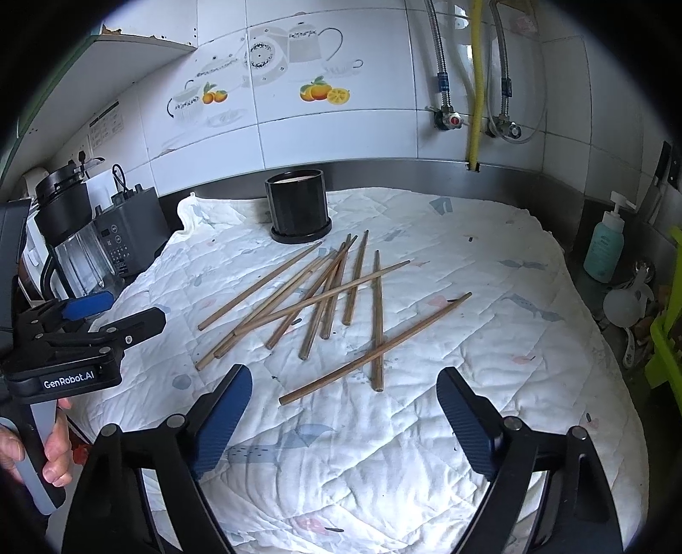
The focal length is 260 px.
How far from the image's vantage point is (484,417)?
0.068 m

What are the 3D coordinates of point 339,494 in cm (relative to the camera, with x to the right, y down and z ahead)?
(-0.2, 14.0, 14.4)

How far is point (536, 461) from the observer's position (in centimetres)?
4.6

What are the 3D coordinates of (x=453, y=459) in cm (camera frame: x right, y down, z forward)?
(8.0, 12.0, 15.0)

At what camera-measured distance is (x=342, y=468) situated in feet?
0.521

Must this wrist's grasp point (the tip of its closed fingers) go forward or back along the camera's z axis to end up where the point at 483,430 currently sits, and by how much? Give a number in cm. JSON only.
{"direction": "back", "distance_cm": 6.6}

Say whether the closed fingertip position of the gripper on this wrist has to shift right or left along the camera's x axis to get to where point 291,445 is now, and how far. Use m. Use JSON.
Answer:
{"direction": "left", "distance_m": 0.040}

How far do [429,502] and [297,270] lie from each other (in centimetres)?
32.6

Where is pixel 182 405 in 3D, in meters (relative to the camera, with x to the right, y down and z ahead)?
(-0.155, 0.108, 0.202)

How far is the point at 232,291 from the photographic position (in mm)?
347

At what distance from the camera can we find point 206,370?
0.237 metres

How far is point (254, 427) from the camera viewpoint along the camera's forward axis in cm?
18.7

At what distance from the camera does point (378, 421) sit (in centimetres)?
18.6

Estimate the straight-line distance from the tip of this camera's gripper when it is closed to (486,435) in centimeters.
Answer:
8.0

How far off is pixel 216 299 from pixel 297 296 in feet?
0.386

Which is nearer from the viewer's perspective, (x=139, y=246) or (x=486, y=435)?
(x=486, y=435)

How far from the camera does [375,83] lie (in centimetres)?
39.4

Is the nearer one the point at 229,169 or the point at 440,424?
the point at 440,424

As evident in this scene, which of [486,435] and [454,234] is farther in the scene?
[454,234]

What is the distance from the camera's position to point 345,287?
322 mm

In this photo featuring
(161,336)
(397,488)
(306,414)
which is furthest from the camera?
(161,336)

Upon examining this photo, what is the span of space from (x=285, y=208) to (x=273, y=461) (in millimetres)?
372

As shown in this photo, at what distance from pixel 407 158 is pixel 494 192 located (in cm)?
21.1

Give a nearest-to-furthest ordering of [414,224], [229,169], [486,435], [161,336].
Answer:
[486,435] < [161,336] < [414,224] < [229,169]

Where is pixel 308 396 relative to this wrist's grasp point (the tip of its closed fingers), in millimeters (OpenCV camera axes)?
(-30, 50, 81)

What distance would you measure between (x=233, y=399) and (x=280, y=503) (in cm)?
11.9

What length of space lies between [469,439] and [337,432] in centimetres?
13.3
